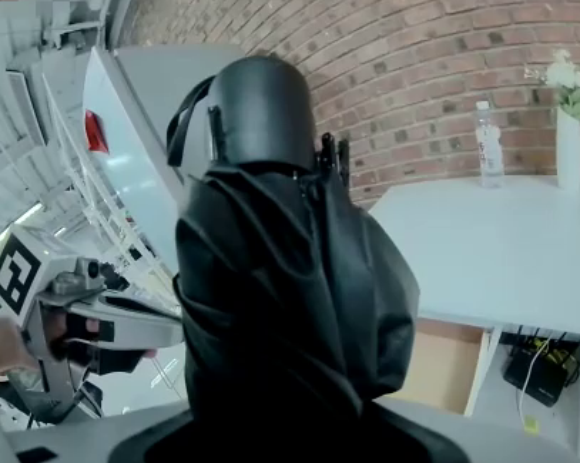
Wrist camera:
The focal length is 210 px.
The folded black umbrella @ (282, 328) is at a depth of 7 centimeters.
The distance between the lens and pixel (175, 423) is 5 centimeters.
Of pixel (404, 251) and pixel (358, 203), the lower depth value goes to pixel (404, 251).
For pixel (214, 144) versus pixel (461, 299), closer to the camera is pixel (214, 144).
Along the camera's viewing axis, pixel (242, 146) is 8 centimeters out.
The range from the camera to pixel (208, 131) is 8 centimeters.
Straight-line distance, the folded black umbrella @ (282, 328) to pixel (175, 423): 6 centimeters.
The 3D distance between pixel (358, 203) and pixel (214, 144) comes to 89 centimeters.
